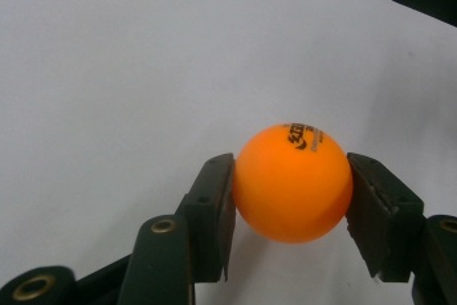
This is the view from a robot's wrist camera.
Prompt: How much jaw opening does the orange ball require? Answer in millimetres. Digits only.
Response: 33

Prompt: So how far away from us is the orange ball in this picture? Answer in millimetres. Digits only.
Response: 69

